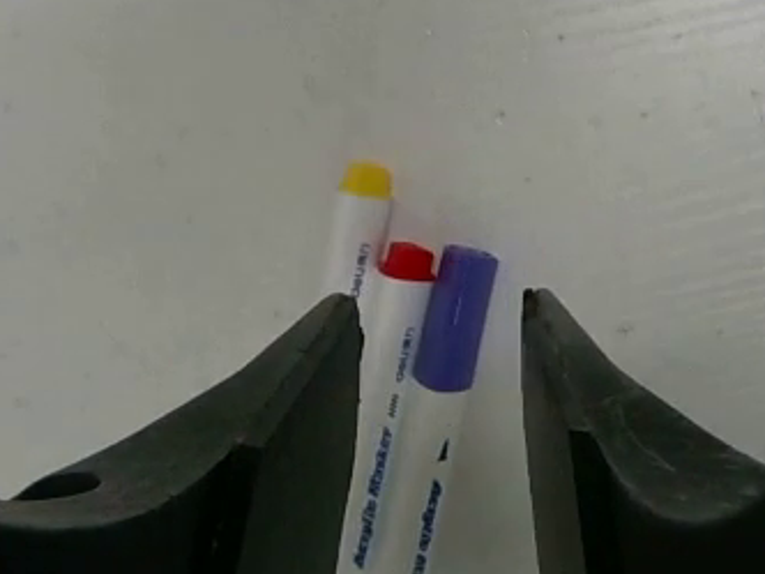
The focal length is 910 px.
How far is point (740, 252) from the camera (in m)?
0.19
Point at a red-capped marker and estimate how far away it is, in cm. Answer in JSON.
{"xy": [392, 312], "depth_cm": 20.4}
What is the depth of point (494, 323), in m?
0.20
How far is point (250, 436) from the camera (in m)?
0.09
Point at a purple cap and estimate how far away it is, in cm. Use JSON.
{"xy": [464, 273], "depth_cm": 20.0}
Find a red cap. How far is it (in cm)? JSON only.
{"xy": [408, 261], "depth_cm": 20.3}
